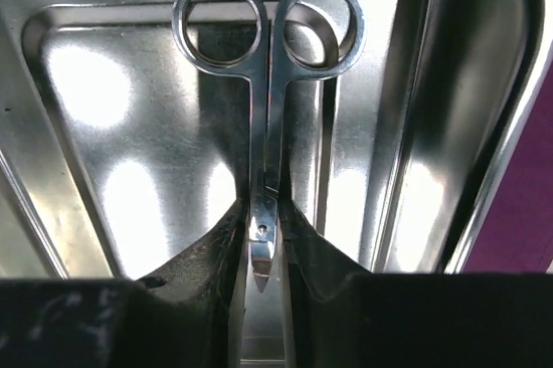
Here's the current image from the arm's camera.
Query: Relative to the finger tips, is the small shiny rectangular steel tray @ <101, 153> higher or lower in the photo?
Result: Higher.
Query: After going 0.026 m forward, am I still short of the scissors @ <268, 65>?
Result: No.
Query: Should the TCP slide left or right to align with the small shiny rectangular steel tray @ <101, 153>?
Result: Left.
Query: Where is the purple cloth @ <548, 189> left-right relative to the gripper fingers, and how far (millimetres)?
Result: Right by 107 mm.
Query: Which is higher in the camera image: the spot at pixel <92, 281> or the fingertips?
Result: The fingertips.
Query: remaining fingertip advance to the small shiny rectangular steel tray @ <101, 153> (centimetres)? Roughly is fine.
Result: 1 cm.
